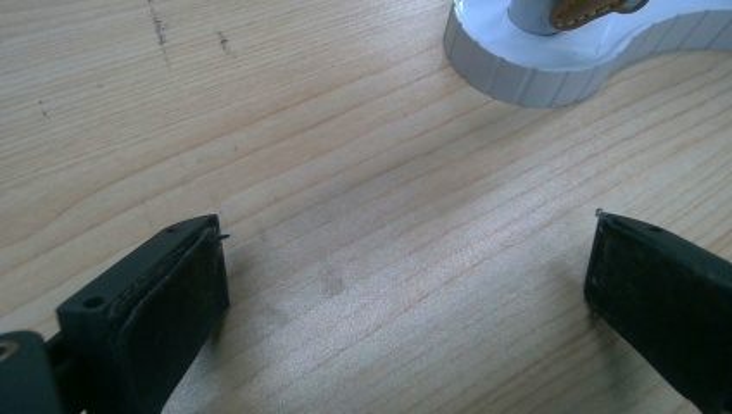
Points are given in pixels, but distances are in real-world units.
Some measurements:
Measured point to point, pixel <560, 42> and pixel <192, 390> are 5.6in apart.
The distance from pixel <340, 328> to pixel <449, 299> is 1.1in.
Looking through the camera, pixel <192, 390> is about 3.4in away.
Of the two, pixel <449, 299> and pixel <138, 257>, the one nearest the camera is pixel <138, 257>.
